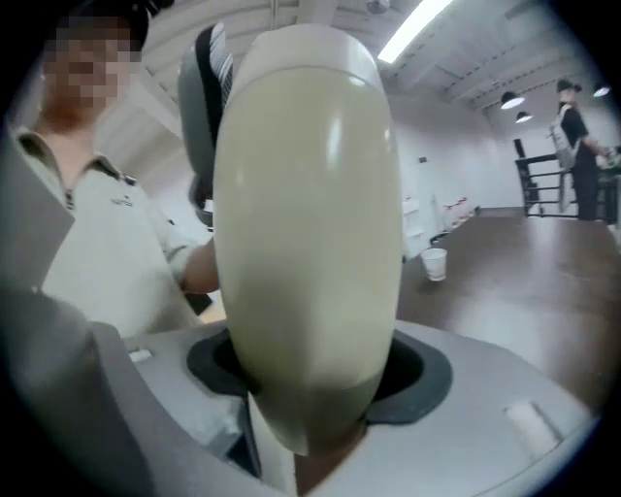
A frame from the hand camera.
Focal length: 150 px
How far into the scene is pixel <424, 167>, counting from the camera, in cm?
183.4 cm
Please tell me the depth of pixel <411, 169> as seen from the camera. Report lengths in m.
1.812 m
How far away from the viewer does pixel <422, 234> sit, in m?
1.591 m
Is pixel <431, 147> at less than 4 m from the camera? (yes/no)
yes
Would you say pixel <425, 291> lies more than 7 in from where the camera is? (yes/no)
yes
